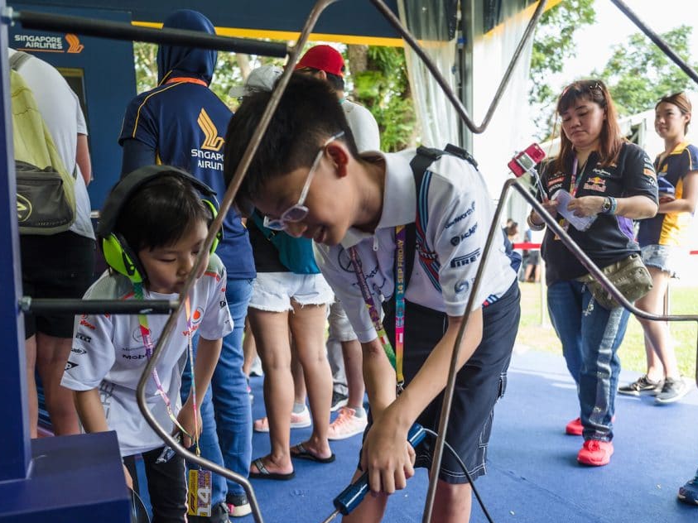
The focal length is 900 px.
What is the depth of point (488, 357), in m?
2.339
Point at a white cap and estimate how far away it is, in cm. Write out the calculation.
Position in the image: (257, 81)
Opposite edges: (230, 96), (281, 69)
Size in pixels = √((281 - 230)² + (96 - 69)²) = 58 px
Actual size ≈ 18.8 cm
Depth = focal length · actual size / size in pixels = 900 · 18.8 / 58 = 291.7 cm
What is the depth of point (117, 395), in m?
2.395
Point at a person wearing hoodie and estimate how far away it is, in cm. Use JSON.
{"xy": [199, 153], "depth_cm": 286.2}
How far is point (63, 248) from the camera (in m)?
2.772
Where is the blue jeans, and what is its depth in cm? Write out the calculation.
Position in the image: (228, 401)
Opposite edges: (219, 502), (234, 280)
Size in pixels = √((234 - 219)² + (502 - 280)²) = 223 px
Actual size ≈ 74.8 cm
Depth = focal length · actual size / size in pixels = 900 · 74.8 / 223 = 301.9 cm
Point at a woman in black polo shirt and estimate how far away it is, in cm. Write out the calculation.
Position in the image: (604, 239)
Opposite edges: (590, 463), (594, 83)
Size in pixels = √((594 - 590)² + (463 - 83)²) = 380 px
Actual size ≈ 148.2 cm
Depth = focal length · actual size / size in pixels = 900 · 148.2 / 380 = 351.0 cm
